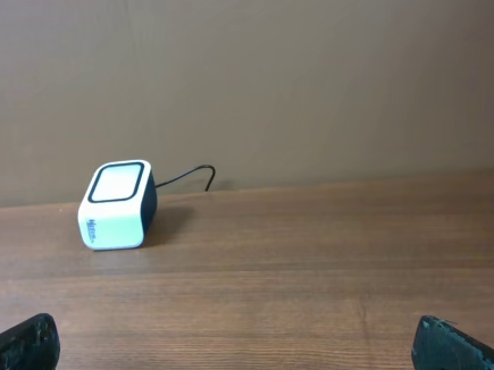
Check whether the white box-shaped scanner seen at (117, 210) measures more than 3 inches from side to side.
Yes.
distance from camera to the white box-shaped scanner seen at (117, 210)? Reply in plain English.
The camera is separated from the white box-shaped scanner seen at (117, 210) by 19.2 inches.
